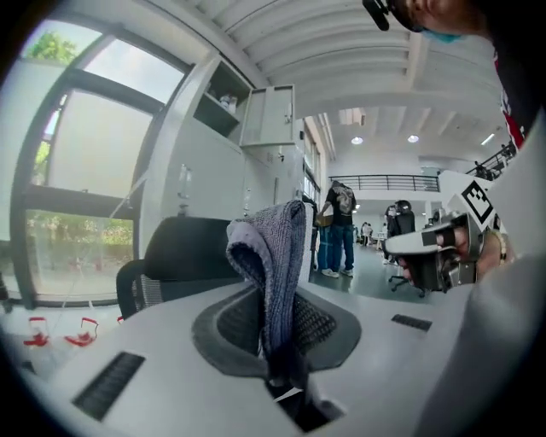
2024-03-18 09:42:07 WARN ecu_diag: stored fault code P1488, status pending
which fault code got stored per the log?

P1488

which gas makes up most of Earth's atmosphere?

Nitrogen

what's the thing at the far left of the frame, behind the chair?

It's a large window with greenery outside.

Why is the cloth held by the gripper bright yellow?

It's not yellow, it's greyish blue.

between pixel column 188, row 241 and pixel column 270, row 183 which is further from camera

Pixel column 270, row 183.

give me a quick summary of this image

A fisheye wrist view of a gripper holding a folded cloth in a bright white indoor space, with an office chair, cabinets, a big window and people around.

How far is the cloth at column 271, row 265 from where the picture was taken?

Approx. 3.0 inches.

